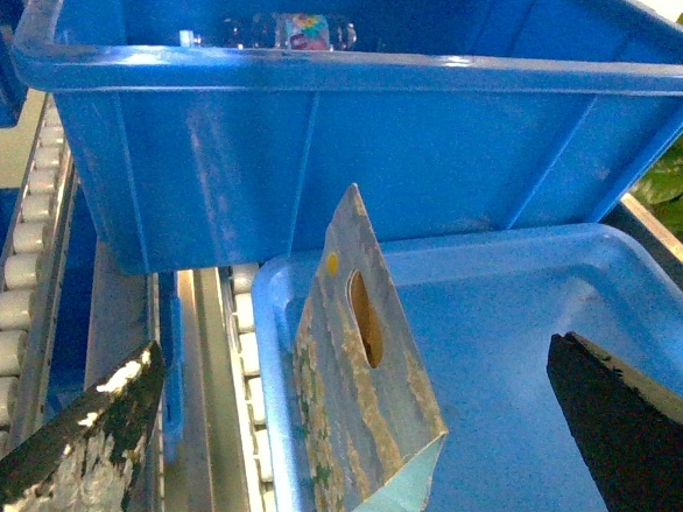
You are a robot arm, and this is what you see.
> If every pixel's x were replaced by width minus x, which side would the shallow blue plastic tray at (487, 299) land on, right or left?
Left
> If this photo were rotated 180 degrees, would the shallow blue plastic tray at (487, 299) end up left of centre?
Yes
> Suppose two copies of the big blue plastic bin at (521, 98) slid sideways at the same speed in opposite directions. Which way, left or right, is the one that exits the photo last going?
Left
